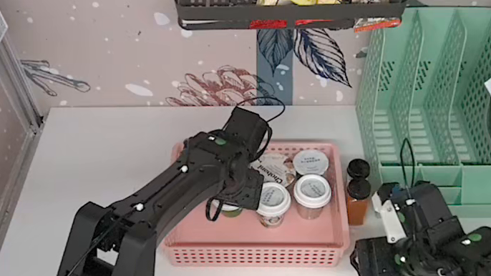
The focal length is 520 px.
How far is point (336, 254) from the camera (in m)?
0.934
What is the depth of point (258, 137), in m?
0.822
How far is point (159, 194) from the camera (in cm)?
61.1
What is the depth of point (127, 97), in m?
1.242
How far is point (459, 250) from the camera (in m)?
0.625
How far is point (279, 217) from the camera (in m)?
1.006
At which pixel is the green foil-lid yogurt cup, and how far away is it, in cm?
(308, 162), 106.3 cm
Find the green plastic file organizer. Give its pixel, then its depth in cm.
(441, 96), 114.1 cm
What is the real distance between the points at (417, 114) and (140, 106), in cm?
66.5
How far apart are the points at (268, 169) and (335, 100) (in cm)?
30.3
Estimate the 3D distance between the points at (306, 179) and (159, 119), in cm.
43.1
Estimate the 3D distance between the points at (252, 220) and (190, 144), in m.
0.360
